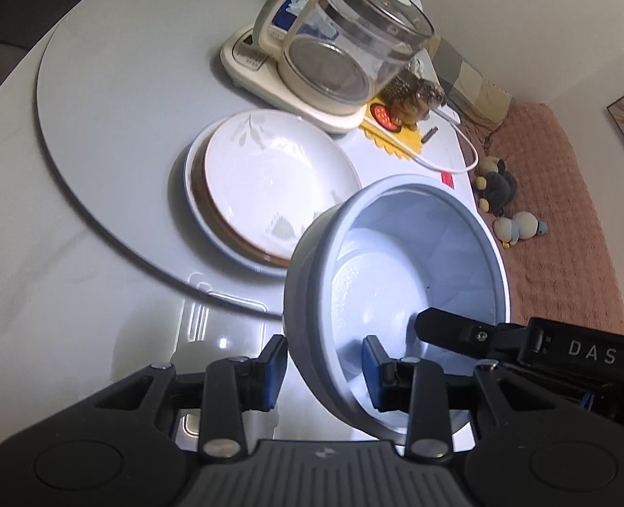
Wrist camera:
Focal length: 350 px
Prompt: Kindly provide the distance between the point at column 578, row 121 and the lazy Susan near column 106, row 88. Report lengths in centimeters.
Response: Close to 223.0 centimeters.

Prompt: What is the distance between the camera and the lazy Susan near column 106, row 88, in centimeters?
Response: I'd say 34.5 centimeters.

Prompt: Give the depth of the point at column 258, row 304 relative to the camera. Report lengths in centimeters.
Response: Looks like 34.7 centimeters.

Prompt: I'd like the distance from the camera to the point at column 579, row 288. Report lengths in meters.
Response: Depth: 1.201 meters.

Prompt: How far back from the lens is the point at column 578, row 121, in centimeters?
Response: Roughly 152.7 centimeters.

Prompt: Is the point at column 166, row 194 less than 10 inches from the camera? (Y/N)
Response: N

